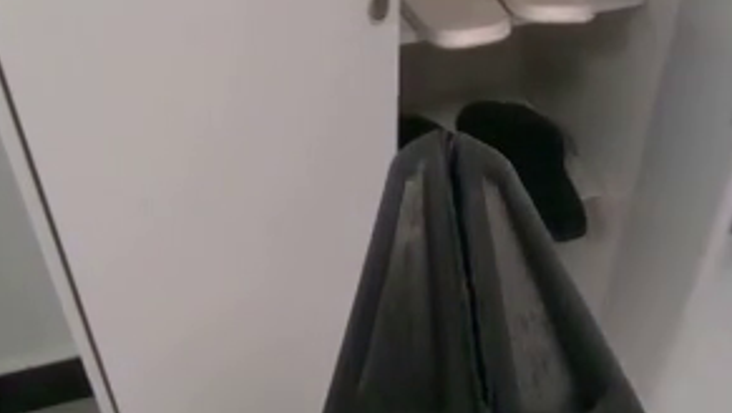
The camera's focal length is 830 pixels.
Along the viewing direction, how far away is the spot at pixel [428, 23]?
It's about 60.0 cm away.
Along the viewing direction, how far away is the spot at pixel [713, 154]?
It's about 62.4 cm away.
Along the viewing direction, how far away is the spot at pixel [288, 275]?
It's about 64.6 cm away.
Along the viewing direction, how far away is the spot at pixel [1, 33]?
It's about 47.4 cm away.
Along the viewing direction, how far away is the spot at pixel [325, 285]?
It's about 66.5 cm away.
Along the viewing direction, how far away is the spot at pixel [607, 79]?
It's about 71.8 cm away.
